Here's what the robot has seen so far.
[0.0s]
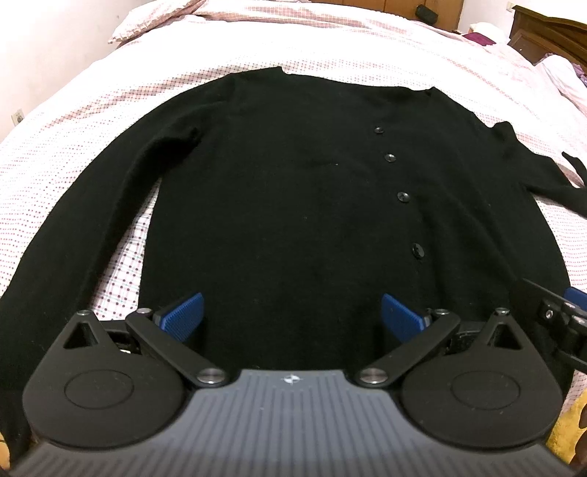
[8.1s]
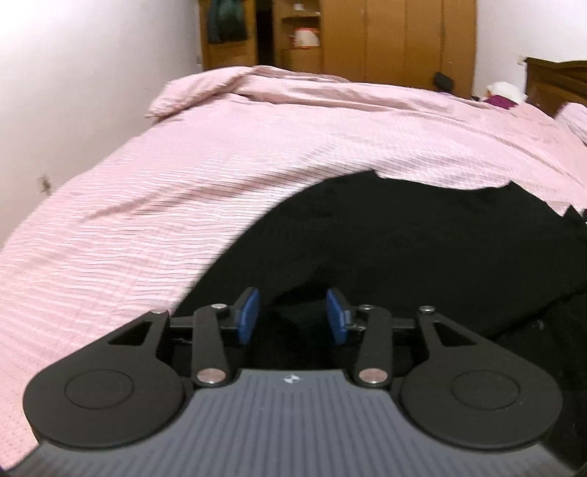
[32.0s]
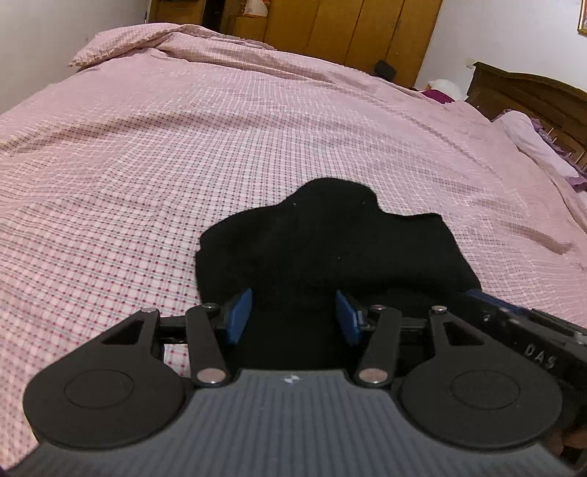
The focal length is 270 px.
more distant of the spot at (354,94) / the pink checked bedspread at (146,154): the spot at (354,94)
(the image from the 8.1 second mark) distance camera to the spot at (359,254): 10.1 in
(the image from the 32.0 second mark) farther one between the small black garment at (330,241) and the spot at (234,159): the spot at (234,159)
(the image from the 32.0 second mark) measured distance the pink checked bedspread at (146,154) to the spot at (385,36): 116.5 in
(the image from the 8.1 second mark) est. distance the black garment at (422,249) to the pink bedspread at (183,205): 11.7 in
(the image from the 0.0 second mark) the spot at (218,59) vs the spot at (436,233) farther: the spot at (218,59)
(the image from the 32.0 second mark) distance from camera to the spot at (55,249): 6.3 in
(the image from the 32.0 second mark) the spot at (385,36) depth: 86.5 in
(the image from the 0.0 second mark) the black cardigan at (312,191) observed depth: 9.0 in
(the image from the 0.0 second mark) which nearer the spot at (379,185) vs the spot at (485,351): the spot at (485,351)
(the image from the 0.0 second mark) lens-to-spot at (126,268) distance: 7.1 in
